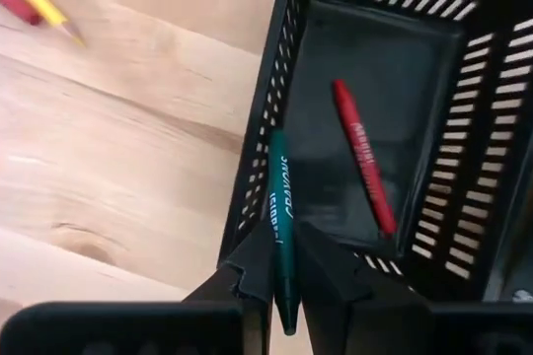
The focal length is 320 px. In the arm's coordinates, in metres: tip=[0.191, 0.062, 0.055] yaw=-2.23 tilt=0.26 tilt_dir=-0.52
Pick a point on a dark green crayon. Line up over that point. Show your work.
Dark green crayon: pixel (279, 227)
Where the gripper would land: (281, 200)
Offset right in the image ≈ -0.004 m
Offset up in the image ≈ 0.004 m
Image right, in the arm's axes = (cos(yaw), sin(yaw)) = (cos(-2.23), sin(-2.23)) = (-0.612, -0.790)
Image up, in the arm's axes = (-sin(yaw), cos(yaw)) = (0.790, -0.612)
Move = offset right × image right + offset up × image up = -0.004 × (-0.612, -0.790) + 0.004 × (0.790, -0.612) = (0.006, 0.001) m
New position = tip + move = (0.191, 0.062) + (0.006, 0.001) = (0.197, 0.063) m
Distance to move = √(0.006² + 0.001²) = 0.006 m
Lined up already (within 0.02 m)? 0.006 < 0.02, so yes
